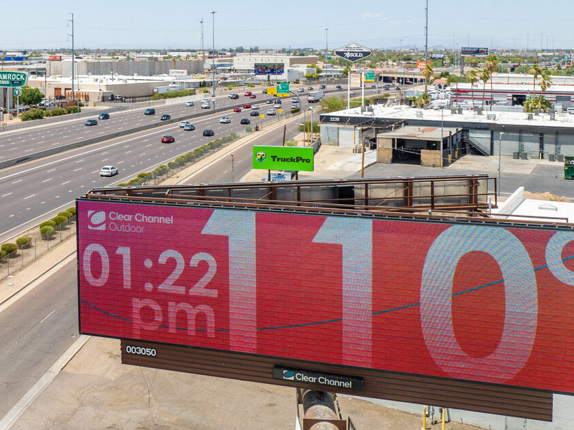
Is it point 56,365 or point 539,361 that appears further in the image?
point 56,365

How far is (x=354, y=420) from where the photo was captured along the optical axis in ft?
82.2

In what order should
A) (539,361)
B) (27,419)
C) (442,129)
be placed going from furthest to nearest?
(442,129), (27,419), (539,361)

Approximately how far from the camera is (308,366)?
17950mm

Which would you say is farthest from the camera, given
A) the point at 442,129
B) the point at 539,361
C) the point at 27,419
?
the point at 442,129

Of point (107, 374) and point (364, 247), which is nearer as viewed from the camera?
point (364, 247)

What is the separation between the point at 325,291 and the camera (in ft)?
57.6

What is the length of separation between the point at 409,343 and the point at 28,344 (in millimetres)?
20847

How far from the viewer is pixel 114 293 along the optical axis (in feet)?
62.8

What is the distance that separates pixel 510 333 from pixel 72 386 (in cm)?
1839

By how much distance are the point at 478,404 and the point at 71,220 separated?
138 ft

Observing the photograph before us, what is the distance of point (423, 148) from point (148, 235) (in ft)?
207

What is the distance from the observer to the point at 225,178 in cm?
7073

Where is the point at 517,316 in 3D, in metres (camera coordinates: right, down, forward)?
(5.45, 2.40, 16.36)

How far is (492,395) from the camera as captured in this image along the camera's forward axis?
55.0 feet

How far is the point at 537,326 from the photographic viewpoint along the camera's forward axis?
16.2 meters

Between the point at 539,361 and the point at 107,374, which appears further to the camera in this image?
the point at 107,374

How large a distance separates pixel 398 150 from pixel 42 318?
2052 inches

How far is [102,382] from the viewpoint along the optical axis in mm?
28201

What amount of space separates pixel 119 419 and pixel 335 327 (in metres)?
11.5

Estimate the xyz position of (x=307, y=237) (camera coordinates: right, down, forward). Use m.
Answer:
(0.52, 0.56, 17.64)

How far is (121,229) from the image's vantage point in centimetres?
1889

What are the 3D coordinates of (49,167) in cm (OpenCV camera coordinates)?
(-2684, -534, 7878)
